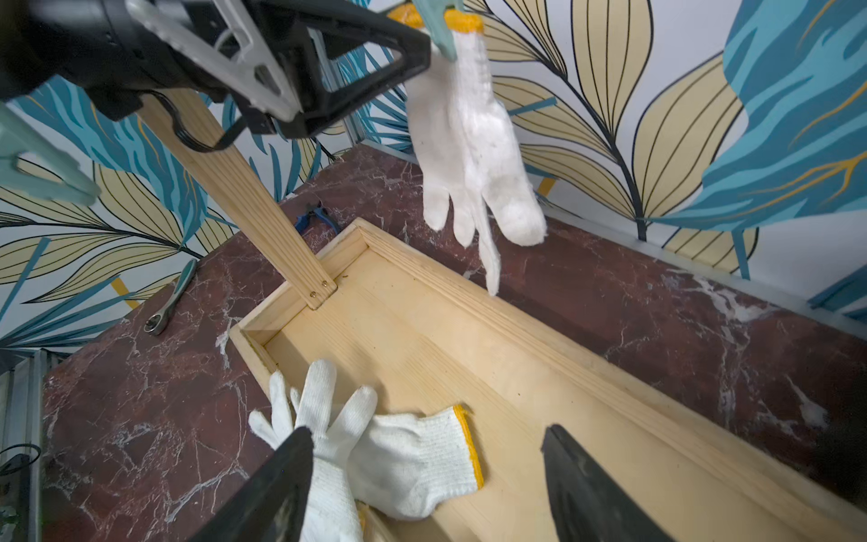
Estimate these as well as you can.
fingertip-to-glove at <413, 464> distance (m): 0.23
